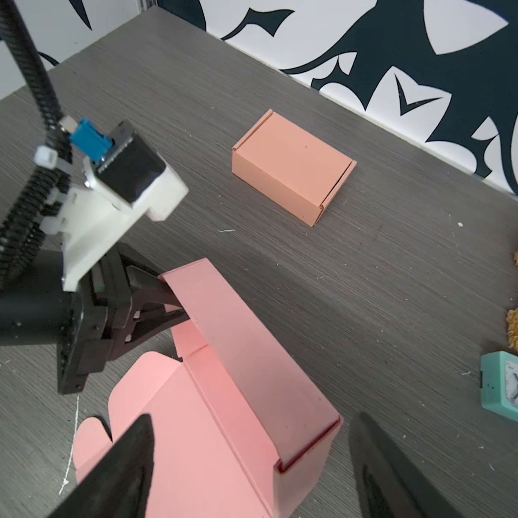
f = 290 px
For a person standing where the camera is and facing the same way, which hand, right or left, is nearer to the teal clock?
right

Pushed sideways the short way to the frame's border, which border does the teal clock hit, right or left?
right

